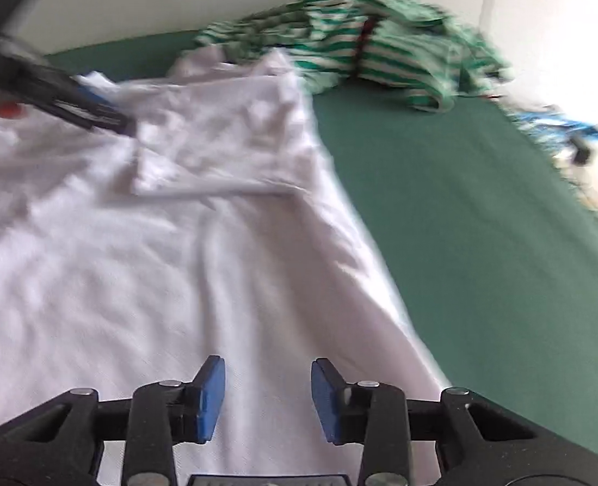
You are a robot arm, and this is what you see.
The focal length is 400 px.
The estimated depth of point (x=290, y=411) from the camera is 6.8 in.
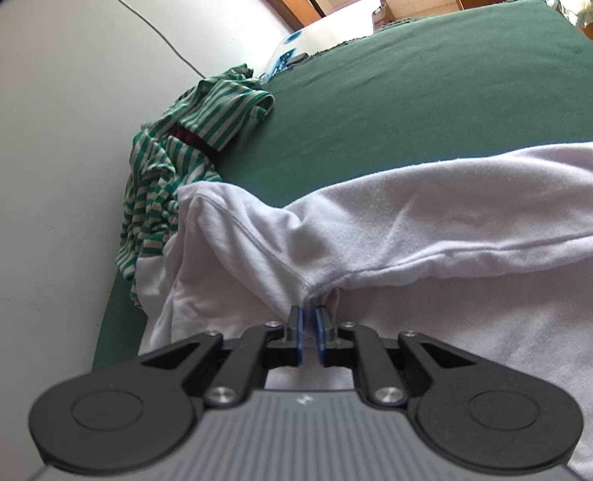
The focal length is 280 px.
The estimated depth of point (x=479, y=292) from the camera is 4.6 in.
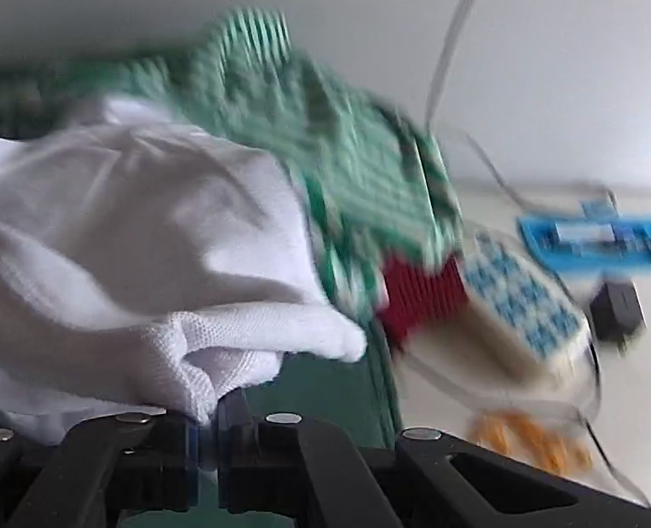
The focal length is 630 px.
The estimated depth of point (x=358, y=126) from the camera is 17.9 in.
